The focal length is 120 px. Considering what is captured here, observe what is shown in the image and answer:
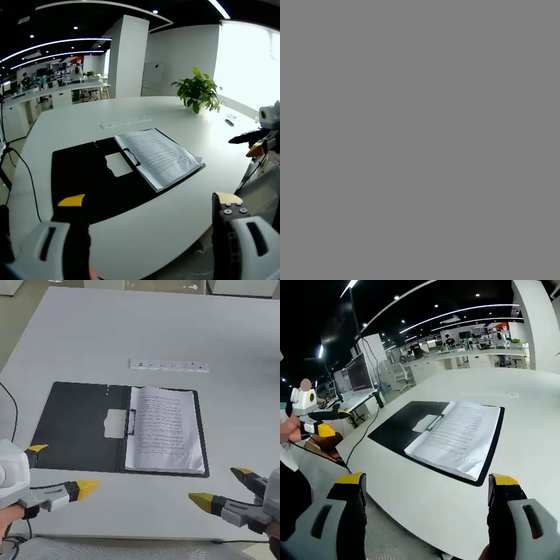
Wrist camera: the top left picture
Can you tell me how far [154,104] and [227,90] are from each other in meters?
1.905

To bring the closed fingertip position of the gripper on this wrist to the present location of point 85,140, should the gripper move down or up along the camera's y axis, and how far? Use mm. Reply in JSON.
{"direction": "up", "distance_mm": 57}

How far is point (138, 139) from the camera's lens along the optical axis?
0.498 meters

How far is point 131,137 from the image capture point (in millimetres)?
507

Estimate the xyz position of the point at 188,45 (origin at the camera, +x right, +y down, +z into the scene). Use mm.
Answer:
(1104, -2301, 2138)

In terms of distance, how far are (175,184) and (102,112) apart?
26.47 inches

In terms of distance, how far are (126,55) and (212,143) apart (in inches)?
111.02

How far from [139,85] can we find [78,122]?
2.775 metres

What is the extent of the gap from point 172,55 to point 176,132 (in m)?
3.014

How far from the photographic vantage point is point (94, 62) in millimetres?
5768

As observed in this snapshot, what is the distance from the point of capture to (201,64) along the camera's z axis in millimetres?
2090

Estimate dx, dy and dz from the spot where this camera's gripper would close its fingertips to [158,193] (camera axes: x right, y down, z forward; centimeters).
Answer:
(3.3, 8.0, 18.0)

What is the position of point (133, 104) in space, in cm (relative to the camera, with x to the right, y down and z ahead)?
(-5.3, -29.1, 98.6)

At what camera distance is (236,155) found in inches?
17.63

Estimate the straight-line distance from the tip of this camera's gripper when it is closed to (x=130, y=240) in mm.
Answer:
164

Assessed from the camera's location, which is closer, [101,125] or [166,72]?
[101,125]

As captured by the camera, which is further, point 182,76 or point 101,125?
point 182,76

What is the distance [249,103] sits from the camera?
1526mm

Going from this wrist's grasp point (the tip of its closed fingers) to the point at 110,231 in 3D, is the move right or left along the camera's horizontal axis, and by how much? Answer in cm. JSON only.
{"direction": "left", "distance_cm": 8.0}

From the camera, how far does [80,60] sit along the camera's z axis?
532.9 centimetres

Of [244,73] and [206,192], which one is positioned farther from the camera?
[244,73]

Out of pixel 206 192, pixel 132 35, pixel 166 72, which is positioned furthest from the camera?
pixel 166 72

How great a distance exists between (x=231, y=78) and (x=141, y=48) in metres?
2.190

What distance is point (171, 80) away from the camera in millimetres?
2872

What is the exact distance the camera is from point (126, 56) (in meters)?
2.397

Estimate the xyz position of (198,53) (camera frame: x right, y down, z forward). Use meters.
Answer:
(1.273, -1.986, 2.047)

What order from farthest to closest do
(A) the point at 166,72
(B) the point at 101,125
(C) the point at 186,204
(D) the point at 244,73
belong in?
(A) the point at 166,72 > (D) the point at 244,73 > (B) the point at 101,125 > (C) the point at 186,204
